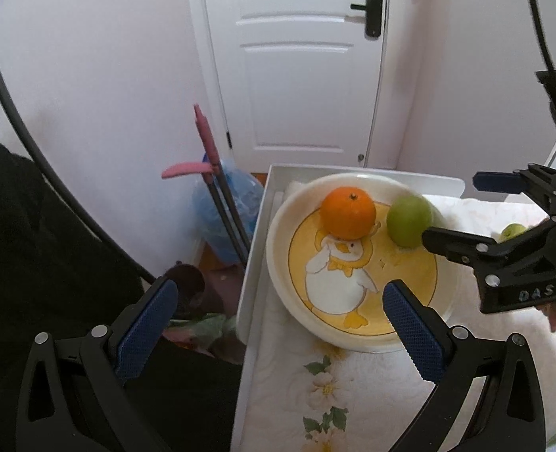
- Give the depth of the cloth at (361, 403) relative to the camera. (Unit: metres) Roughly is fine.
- The camera is 0.16 m from the cloth at (361, 403).
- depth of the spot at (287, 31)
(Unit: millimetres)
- About 767 mm from the camera.
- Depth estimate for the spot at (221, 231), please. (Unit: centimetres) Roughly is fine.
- That's 86 cm.
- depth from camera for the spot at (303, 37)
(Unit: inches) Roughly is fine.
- I'd say 31 in.
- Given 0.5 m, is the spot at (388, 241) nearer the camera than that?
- yes
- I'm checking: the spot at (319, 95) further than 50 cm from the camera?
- yes
